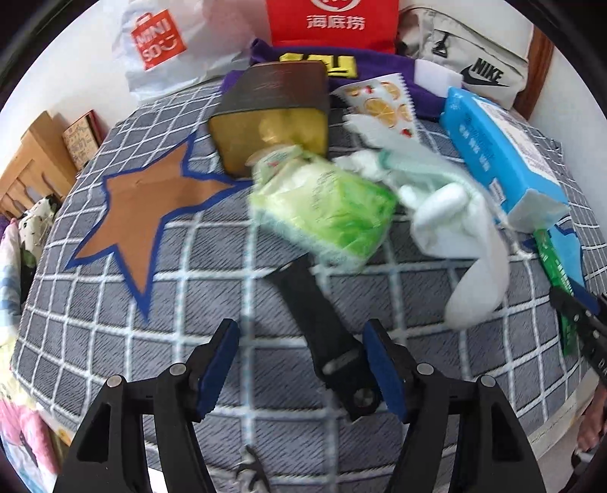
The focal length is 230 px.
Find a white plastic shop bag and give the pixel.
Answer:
[167,46]

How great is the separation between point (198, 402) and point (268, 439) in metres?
0.06

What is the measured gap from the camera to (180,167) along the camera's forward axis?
184 mm

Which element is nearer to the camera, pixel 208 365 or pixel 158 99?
pixel 208 365

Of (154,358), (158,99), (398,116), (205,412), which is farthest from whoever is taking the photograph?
(158,99)

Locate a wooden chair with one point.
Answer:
(34, 159)

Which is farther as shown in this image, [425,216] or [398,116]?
[398,116]

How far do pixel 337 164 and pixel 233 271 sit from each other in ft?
0.32

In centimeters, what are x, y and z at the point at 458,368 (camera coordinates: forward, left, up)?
(10.5, -9.4, -6.2)

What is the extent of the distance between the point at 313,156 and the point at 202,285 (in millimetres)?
106

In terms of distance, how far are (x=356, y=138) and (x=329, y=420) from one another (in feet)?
0.72

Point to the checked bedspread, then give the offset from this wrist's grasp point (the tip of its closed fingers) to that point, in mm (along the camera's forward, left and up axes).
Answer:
(114,341), offset (-13, 129, -20)

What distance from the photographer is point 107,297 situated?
131 millimetres

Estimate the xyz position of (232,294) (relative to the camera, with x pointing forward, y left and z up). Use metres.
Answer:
(0.129, 0.038, -0.017)

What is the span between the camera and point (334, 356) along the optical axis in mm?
108

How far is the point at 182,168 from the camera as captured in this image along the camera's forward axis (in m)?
0.18

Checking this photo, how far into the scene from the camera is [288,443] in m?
0.09

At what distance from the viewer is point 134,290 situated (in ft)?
0.44

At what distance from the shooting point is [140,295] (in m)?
0.13

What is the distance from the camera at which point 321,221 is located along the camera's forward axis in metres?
0.12
